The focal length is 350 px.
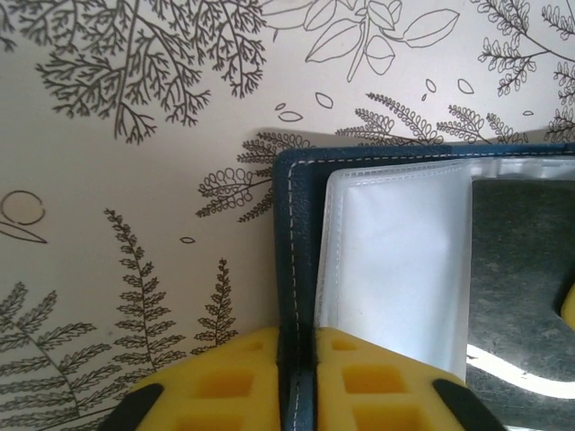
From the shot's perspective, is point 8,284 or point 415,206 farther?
point 415,206

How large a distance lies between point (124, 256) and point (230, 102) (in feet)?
0.141

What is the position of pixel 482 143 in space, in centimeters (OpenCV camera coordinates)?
(6.2, -2.3, 11.2)

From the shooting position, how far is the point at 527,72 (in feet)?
0.372

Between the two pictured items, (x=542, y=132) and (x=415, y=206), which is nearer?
(x=415, y=206)

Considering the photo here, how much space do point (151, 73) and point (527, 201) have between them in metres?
0.113

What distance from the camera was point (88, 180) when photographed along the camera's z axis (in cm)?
7.4

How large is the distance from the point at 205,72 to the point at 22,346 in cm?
7.2

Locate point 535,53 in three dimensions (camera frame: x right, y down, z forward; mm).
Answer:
(80, -53, 113)

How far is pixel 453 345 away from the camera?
116 millimetres

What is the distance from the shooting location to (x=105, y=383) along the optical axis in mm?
83

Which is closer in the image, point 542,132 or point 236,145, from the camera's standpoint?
point 236,145

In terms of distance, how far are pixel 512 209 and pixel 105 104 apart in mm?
117

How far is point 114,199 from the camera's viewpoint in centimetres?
7.7

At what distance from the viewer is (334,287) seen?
0.303 ft

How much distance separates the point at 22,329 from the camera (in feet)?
0.245

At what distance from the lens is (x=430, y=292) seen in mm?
107
